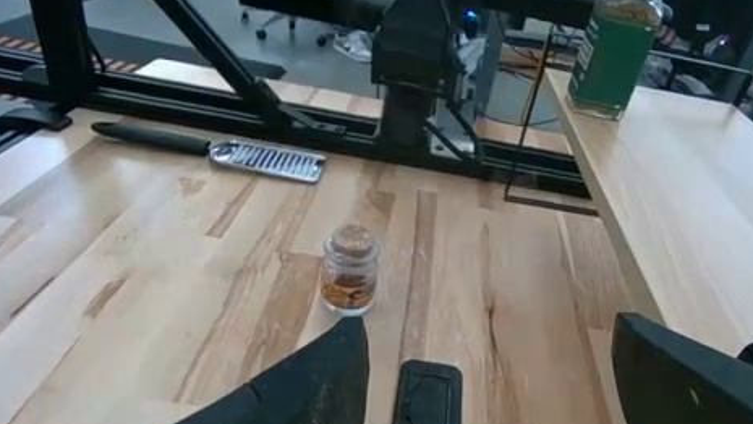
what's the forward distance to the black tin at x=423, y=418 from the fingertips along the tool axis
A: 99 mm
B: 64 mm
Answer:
A: 99 mm
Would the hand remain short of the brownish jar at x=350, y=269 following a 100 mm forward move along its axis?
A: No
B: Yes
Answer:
B: Yes
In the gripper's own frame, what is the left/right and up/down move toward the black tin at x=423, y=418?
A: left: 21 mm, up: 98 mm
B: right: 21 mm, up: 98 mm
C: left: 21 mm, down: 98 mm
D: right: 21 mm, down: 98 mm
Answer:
C: left: 21 mm, down: 98 mm
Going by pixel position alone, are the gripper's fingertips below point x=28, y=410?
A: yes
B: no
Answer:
B: no
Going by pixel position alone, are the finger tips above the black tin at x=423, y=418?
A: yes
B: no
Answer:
A: yes
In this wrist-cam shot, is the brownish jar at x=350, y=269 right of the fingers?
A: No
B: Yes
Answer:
A: No
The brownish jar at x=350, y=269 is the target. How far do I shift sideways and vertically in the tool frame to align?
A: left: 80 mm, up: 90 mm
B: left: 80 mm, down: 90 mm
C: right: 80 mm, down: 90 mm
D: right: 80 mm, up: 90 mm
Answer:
B: left: 80 mm, down: 90 mm
